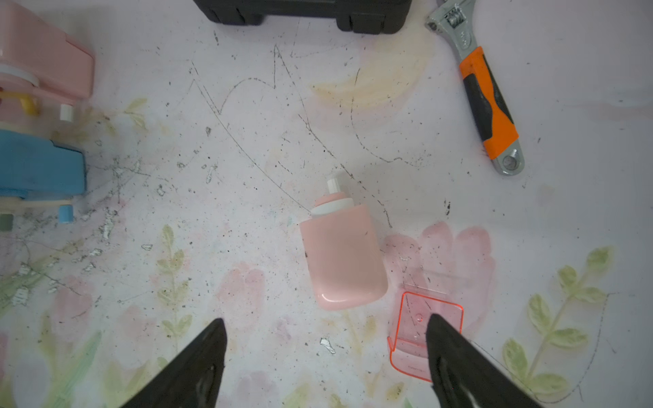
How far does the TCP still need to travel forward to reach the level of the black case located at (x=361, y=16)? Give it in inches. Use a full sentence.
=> The approach depth from the fingertips to the black case located at (x=361, y=16) is about 8.4 in.
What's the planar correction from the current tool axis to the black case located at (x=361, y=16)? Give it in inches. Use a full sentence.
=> Aligning the claw with the black case located at (x=361, y=16) in the gripper's own frame takes 1.4 in right and 5.4 in up.
